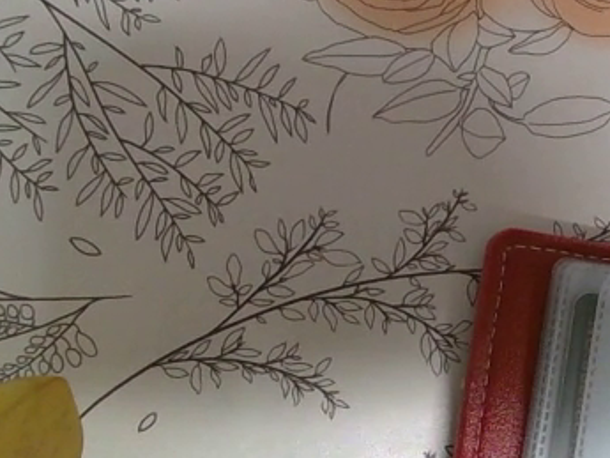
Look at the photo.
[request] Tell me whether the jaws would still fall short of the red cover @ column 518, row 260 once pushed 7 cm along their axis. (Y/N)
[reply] N
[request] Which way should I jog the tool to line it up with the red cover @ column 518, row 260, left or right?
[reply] right
